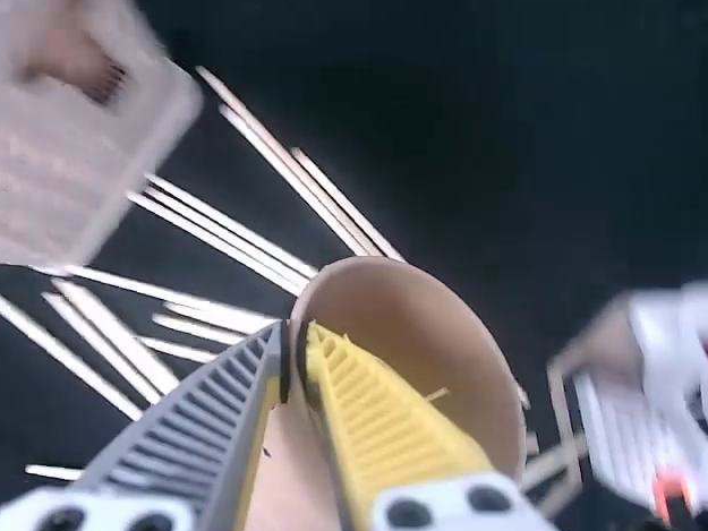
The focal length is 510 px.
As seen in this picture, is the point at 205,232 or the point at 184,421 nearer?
the point at 184,421

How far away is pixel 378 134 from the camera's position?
32.1cm

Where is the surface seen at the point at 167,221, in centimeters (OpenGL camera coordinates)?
(-11.7, 2.8, -31.9)

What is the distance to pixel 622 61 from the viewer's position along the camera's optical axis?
32.3cm

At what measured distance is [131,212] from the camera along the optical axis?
0.320 meters

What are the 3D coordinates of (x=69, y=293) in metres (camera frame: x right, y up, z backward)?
(-0.176, -0.018, -0.316)

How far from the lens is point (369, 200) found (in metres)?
0.318

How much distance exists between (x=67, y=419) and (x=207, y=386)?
0.258 metres

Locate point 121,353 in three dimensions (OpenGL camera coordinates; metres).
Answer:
(-0.142, -0.054, -0.313)

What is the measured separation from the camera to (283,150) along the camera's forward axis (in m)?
0.322

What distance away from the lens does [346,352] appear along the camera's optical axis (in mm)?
125

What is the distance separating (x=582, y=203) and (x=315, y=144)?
168 millimetres

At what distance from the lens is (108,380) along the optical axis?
0.311m

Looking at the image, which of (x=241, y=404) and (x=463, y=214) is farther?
(x=463, y=214)

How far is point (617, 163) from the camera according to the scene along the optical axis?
0.319 metres

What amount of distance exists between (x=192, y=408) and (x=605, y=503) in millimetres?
310

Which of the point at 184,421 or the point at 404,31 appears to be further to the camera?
the point at 404,31

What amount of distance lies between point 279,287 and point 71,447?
0.156 m

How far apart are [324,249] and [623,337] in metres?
0.191

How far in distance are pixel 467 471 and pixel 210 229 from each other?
0.262m

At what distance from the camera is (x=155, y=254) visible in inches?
12.48
